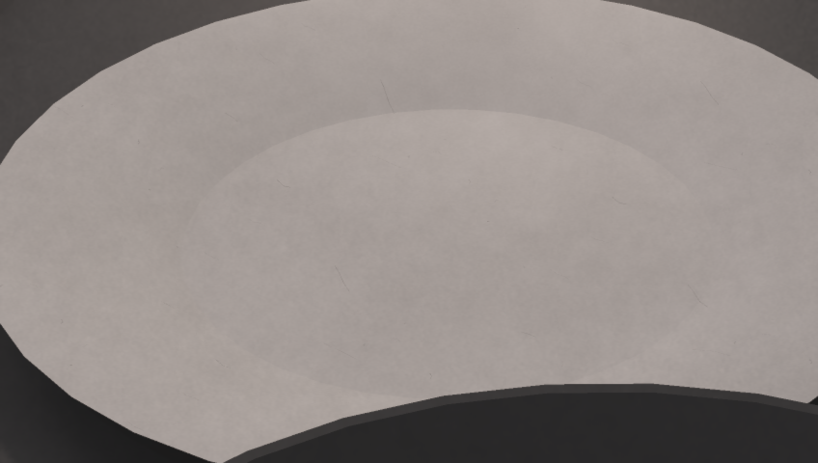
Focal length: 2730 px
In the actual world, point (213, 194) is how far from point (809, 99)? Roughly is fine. ~154 millimeters
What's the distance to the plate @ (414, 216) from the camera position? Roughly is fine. ~672 millimeters
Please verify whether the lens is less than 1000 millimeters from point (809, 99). yes
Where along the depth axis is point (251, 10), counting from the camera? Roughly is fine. ~774 millimeters
